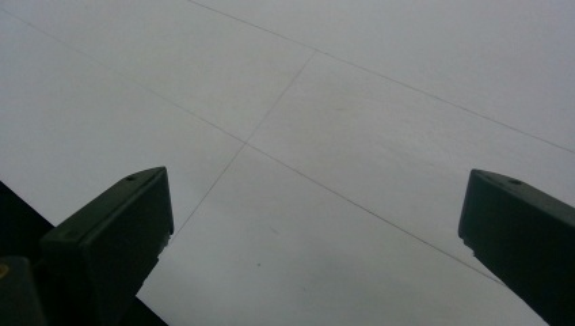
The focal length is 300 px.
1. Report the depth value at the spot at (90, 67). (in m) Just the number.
0.240
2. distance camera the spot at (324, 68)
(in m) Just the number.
0.217
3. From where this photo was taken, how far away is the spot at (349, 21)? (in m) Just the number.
0.235
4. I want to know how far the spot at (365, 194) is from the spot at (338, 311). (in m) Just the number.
0.065
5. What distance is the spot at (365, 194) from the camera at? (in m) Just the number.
0.175
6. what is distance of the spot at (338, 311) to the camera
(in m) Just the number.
0.151
